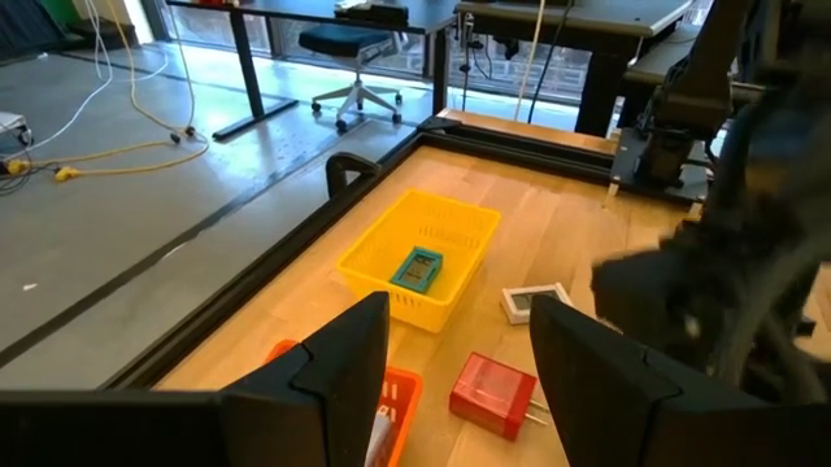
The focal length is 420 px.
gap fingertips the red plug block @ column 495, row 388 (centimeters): 23.5
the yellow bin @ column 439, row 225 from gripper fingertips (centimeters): 37.9
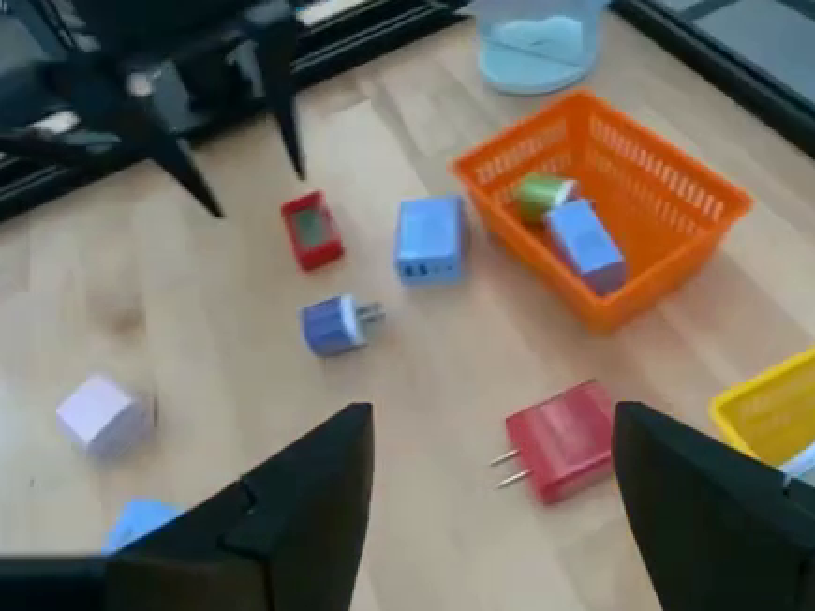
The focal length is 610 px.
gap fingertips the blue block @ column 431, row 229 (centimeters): 31.7
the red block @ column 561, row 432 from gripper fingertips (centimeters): 21.7
